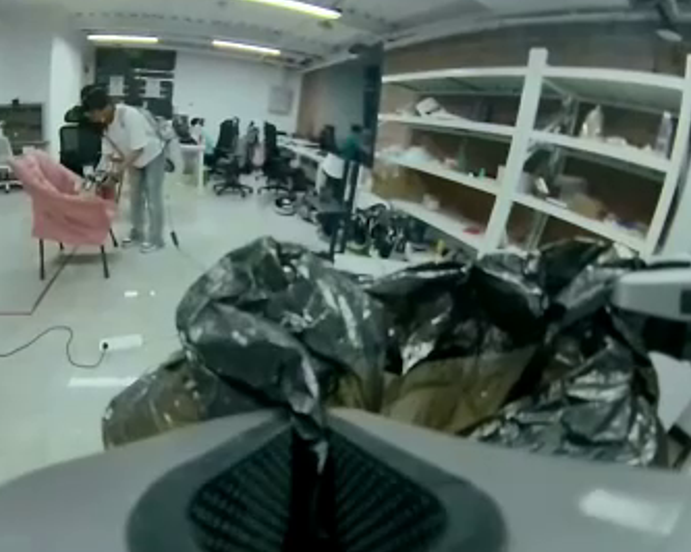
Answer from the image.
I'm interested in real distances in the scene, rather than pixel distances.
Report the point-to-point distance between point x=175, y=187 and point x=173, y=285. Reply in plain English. Looks like 3.30 m.
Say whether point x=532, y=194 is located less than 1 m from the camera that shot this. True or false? false
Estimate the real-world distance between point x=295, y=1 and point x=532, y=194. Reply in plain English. I get 2.97 m.
